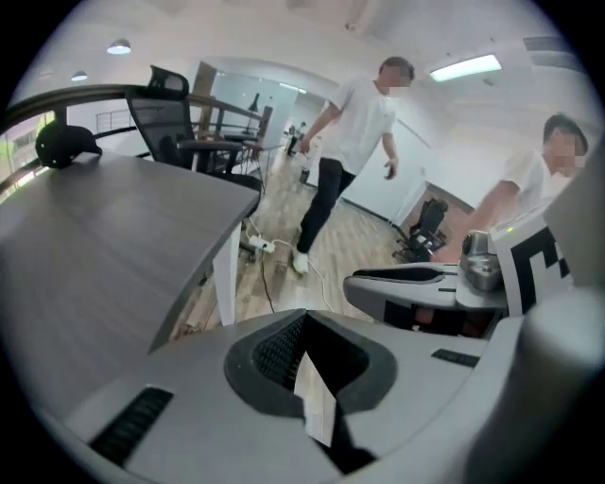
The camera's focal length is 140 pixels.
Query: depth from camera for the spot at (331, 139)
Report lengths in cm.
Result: 88 centimetres
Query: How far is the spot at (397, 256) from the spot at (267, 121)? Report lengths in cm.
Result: 355 centimetres
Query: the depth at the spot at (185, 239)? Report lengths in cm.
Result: 14 centimetres
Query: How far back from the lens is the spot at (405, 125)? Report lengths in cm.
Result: 225 centimetres
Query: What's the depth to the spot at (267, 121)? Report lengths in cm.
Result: 232 centimetres
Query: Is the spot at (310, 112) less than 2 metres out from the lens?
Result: No
